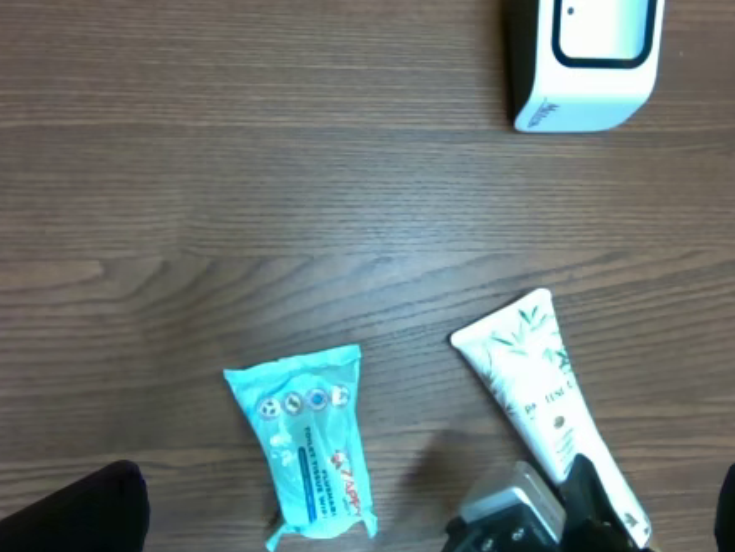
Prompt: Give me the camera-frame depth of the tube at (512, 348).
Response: Approx. 15.1 in

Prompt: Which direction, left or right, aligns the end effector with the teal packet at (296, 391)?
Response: Left

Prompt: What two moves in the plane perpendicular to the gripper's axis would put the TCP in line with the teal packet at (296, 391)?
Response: 3.2 in left and 5.3 in down

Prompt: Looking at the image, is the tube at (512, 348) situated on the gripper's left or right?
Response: Right

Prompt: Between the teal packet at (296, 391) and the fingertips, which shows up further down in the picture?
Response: The fingertips

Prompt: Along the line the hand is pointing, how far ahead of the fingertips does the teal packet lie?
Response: Approx. 8.6 in

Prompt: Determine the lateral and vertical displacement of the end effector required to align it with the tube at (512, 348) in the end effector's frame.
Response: 2.4 in right and 5.0 in down

